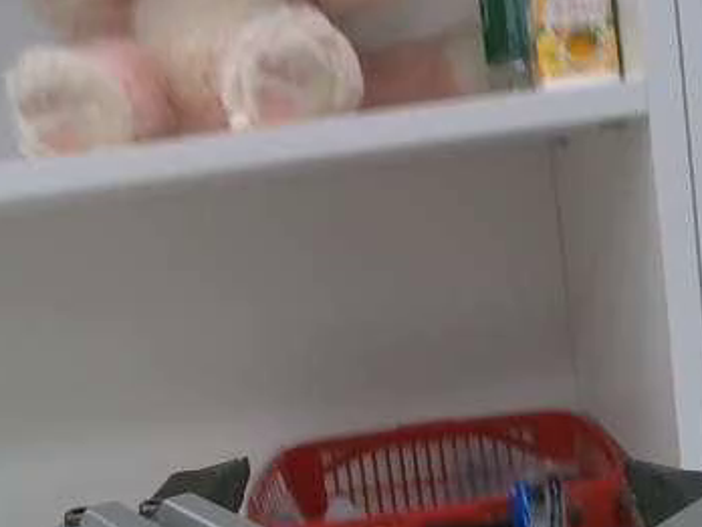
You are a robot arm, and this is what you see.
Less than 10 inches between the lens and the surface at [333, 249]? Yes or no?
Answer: No
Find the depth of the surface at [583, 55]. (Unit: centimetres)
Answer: Around 41.8 centimetres
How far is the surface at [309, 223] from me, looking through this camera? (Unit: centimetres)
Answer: Around 63.8 centimetres
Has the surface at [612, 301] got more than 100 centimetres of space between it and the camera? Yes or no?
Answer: No
